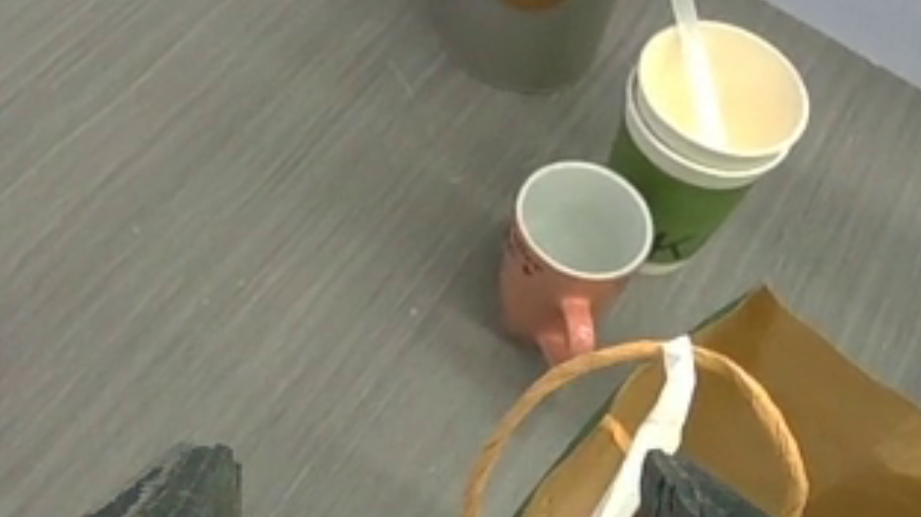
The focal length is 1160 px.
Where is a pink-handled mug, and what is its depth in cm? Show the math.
Position in the image: (580, 237)
Edge pixels: (520, 334), (612, 172)
Apparent size = √((612 − 520)² + (334 − 172)²) = 186 px
Physical size ≈ 9.4 cm
Distance = focal length × physical size ÷ apparent size = 1160 × 9.4 ÷ 186 = 58.6 cm
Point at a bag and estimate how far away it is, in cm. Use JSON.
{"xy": [892, 480], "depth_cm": 33.9}
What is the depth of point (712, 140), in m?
0.573
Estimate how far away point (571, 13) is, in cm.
66.3
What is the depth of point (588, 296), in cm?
55.2
